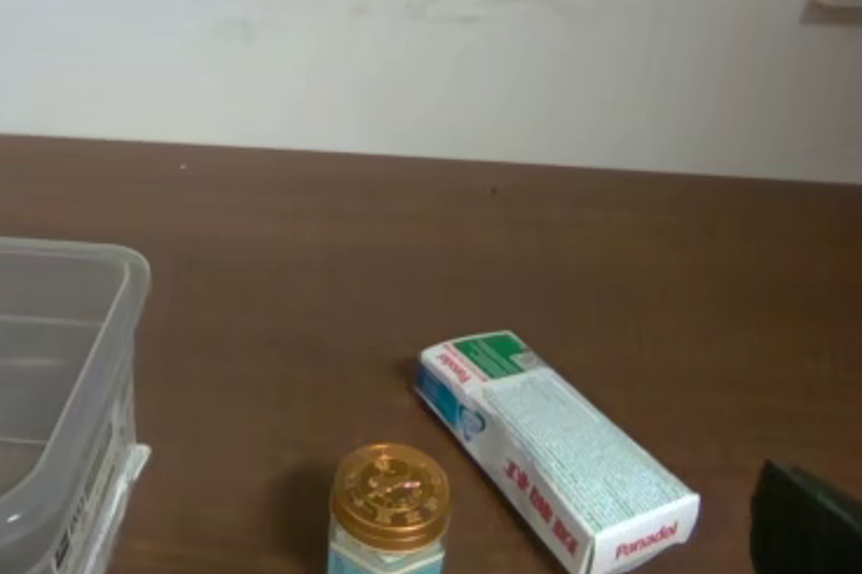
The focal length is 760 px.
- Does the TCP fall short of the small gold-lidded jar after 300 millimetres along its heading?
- no
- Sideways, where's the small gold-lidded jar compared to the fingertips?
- Roughly 21 millimetres right.
